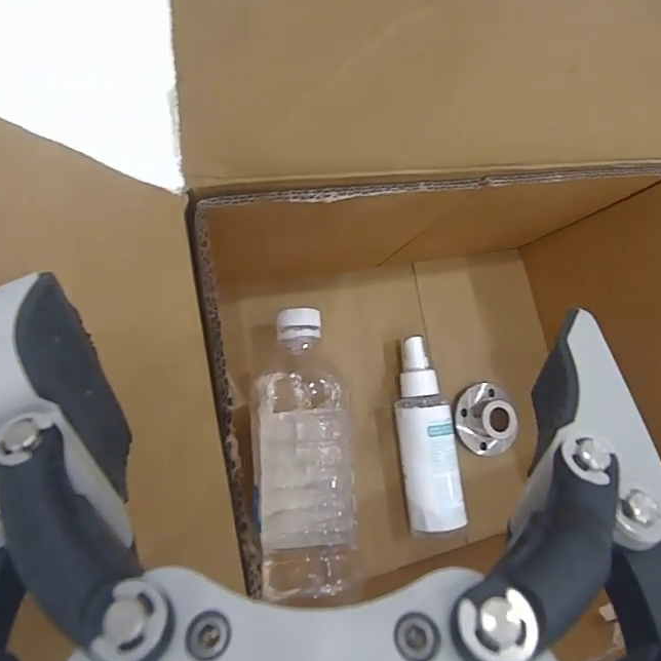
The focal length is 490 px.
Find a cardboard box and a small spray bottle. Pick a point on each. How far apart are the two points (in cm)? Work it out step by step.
Cardboard box: at (505, 141), depth ≈ 23.5 cm
Small spray bottle: at (423, 416), depth ≈ 33.7 cm
Gap in the image plane ≈ 16.0 cm
Depth gap = 33.7 - 23.5 = 10.2 cm
Total distance = √(gap in the image plane² + depth gap²) = √(16.0² + 10.2²) = 19.0 cm
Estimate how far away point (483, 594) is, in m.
0.058
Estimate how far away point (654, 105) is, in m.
0.238
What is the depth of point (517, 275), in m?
0.431
